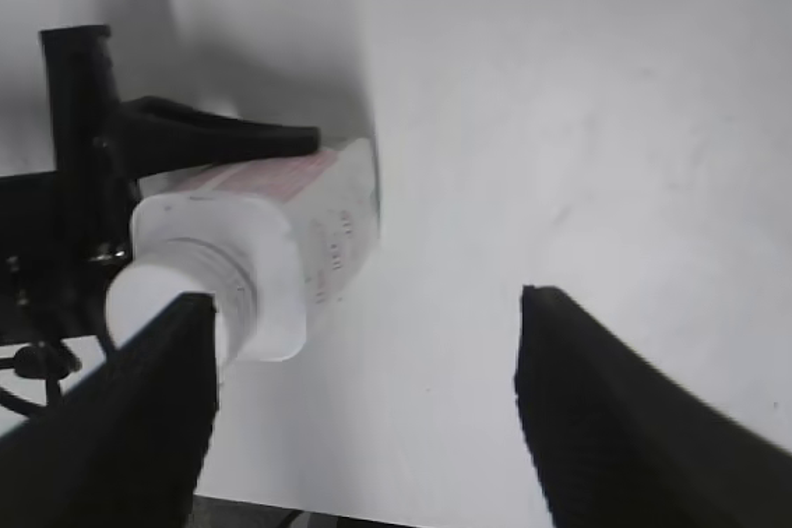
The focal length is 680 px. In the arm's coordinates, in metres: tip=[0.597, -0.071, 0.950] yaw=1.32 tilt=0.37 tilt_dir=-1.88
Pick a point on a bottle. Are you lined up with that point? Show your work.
Bottle: at (270, 236)
Spot straight below the gripper: (512, 107)
Error right in the image ≈ -0.054 m
Error up in the image ≈ -0.020 m
Image right, in the arm's axes = (cos(yaw), sin(yaw)) = (cos(1.32), sin(1.32)) = (0.248, 0.969)
Image up, in the arm's axes = (-sin(yaw), cos(yaw)) = (-0.969, 0.248)
Move = error right · image right + error up · image up = -0.054 · (0.248, 0.969) + (-0.020) · (-0.969, 0.248) = (0.006, -0.057) m
Goal = tip + move = (0.597, -0.071) + (0.006, -0.057) = (0.603, -0.128) m
Distance to move = √(0.006² + (-0.057)²) = 0.057 m
Lined up (within 0.02 m)? 0.057 ≥ 0.02, so no
